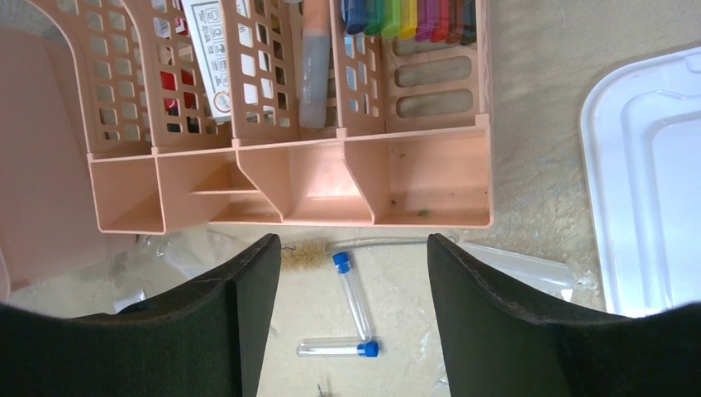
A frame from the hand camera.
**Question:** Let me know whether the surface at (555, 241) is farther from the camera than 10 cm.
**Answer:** yes

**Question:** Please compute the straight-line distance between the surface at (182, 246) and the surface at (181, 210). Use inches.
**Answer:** That's roughly 4.8 in.

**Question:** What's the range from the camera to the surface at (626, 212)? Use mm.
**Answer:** I'd estimate 228 mm.

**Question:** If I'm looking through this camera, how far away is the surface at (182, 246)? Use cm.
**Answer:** I'd say 40.0 cm.

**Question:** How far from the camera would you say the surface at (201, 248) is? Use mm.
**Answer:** It's roughly 389 mm from the lens.

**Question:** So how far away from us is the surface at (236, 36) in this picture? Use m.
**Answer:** The depth is 0.244 m.

